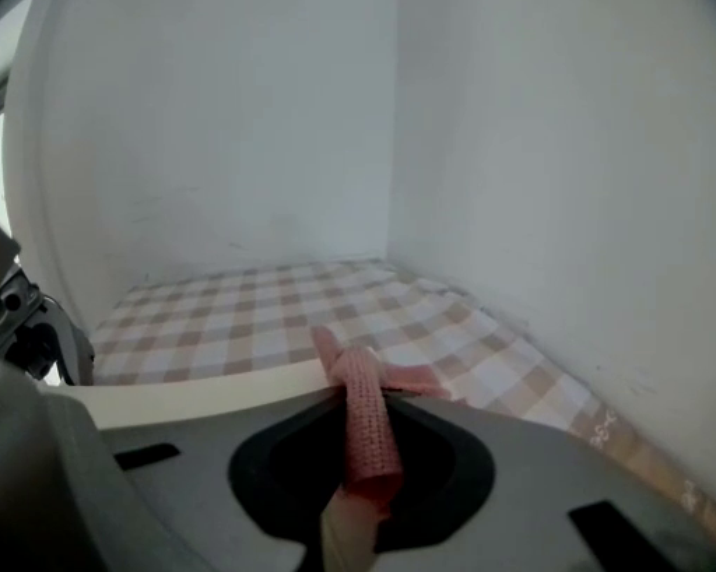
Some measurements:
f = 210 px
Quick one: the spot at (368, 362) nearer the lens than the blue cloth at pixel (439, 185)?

blue cloth not visible

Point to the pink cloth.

(368, 418)

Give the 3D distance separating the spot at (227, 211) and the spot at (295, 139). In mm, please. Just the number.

231

